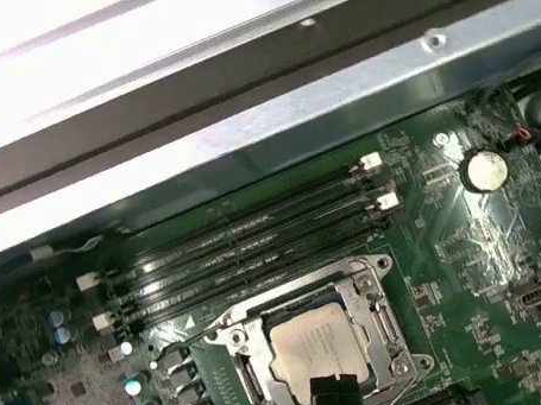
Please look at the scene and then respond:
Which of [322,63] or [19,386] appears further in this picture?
[19,386]

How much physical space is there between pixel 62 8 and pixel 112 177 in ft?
0.748

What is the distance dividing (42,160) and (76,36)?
21.2 cm

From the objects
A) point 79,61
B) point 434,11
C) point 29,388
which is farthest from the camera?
point 79,61

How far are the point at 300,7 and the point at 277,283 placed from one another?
0.509 ft

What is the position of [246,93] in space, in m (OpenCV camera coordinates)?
(-0.004, -0.021, 0.092)

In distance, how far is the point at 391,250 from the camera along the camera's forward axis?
236 mm

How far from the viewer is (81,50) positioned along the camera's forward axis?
276mm

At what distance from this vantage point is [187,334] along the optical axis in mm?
243

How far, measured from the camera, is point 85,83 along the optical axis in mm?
275

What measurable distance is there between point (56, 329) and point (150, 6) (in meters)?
0.183

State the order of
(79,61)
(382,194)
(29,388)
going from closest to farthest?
(382,194), (29,388), (79,61)

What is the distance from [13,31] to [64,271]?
141 mm

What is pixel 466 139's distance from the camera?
235mm

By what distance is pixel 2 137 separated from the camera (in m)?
0.278

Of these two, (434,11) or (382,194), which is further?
(382,194)

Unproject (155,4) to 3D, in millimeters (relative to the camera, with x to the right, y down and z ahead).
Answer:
(-65, -112, 273)

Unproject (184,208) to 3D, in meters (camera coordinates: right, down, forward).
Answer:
(-0.042, 0.003, 0.236)

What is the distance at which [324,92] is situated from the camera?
0.091 meters

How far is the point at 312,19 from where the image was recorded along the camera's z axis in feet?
0.295

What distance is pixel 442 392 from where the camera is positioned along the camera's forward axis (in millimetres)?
228

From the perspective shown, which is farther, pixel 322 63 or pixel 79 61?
pixel 79 61
